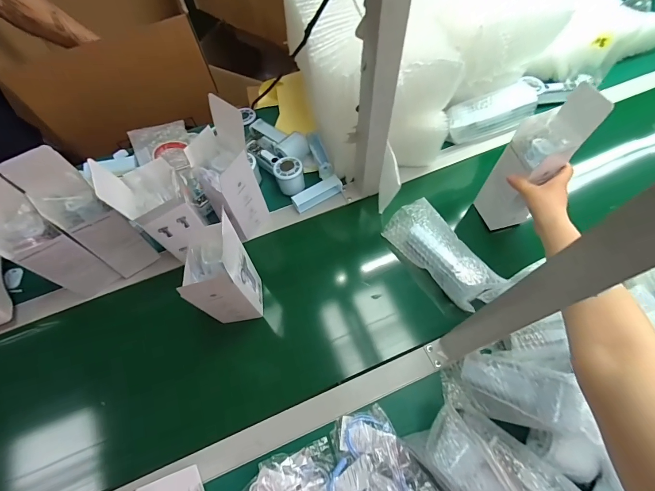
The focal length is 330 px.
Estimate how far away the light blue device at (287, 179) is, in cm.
66.8
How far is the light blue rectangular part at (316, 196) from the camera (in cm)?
66.4
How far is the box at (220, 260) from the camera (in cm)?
51.0
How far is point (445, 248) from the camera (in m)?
0.56
